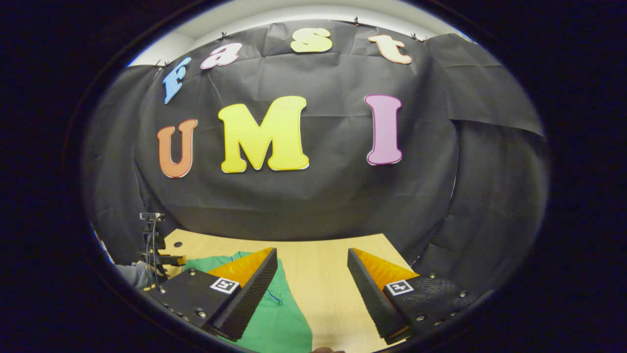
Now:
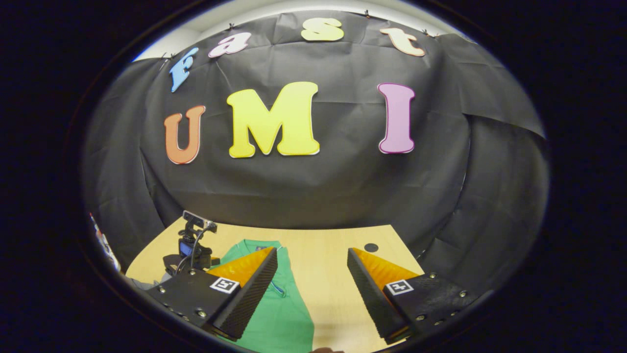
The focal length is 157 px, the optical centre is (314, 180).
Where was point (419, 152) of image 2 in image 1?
[408, 161]
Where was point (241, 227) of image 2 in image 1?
[235, 240]
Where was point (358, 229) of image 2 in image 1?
[350, 239]
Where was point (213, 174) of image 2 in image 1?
[206, 188]
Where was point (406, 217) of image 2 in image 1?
[398, 226]
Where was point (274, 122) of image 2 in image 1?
[264, 138]
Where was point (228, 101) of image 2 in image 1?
[219, 115]
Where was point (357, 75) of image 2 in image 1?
[344, 87]
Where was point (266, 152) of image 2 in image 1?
[257, 167]
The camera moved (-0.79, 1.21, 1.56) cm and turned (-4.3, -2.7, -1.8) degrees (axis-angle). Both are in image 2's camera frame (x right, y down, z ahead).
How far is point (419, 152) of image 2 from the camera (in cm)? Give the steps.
Match in image 1: (408, 161)
Lens distortion: too large to triangulate
Depth by eye: about 52.0 cm
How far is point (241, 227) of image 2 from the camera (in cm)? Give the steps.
Match in image 1: (235, 240)
Lens distortion: too large to triangulate
Depth by eye: about 64.2 cm
